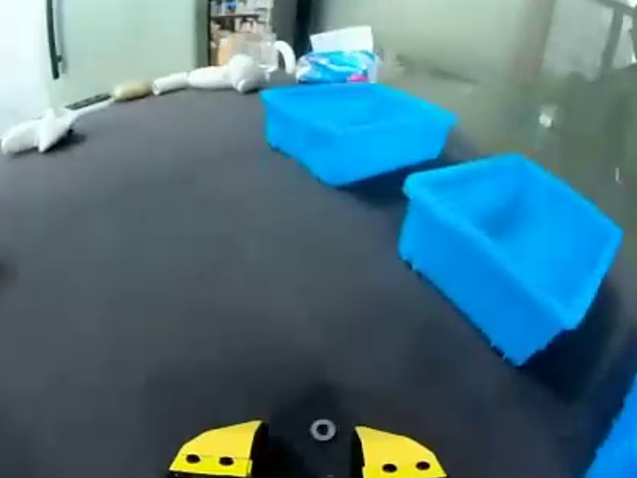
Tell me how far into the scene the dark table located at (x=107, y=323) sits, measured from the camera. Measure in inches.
5.8 in
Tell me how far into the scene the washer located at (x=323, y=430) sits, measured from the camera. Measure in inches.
4.8 in
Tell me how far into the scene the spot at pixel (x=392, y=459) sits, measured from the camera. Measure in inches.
3.0 in
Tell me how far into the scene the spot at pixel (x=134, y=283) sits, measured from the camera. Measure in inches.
6.7 in
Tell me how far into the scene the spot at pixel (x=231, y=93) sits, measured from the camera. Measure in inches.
18.3 in
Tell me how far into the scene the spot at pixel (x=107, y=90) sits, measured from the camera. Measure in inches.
49.7 in
